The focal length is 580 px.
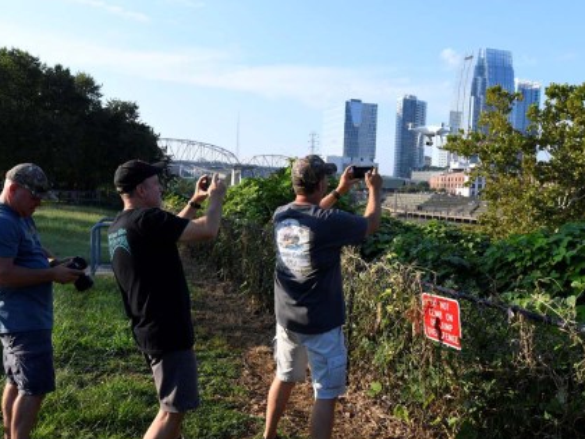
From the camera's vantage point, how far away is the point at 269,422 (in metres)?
3.40

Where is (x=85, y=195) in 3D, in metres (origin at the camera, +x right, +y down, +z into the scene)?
(-16.79, -1.89, 47.70)

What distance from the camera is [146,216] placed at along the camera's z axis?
274cm

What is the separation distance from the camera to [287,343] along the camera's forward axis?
3.28 m

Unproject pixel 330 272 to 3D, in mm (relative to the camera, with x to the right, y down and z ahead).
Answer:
(205, 284, 3083)

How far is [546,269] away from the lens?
465 centimetres

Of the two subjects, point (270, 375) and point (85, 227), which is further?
point (85, 227)

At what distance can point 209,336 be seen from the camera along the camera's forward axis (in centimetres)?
606

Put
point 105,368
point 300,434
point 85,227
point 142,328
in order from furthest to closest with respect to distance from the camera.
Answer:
point 85,227 → point 105,368 → point 300,434 → point 142,328

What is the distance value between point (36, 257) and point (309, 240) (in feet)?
4.76

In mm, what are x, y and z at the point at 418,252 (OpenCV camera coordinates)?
(1156, 308, 5276)

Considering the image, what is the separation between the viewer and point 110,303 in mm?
7066

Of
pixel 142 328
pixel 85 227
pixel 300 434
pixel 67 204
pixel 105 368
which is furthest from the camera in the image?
pixel 67 204

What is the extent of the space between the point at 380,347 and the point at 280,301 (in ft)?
3.73

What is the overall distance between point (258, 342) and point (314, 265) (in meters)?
3.14

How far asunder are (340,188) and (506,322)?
3.89ft

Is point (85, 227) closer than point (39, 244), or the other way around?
point (39, 244)

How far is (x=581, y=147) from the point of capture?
2511 cm

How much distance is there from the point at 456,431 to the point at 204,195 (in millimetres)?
1896

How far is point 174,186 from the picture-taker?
20963mm

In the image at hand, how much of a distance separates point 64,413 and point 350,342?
2164 millimetres

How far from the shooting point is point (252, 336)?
6157 millimetres

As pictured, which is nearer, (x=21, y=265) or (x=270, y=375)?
(x=21, y=265)
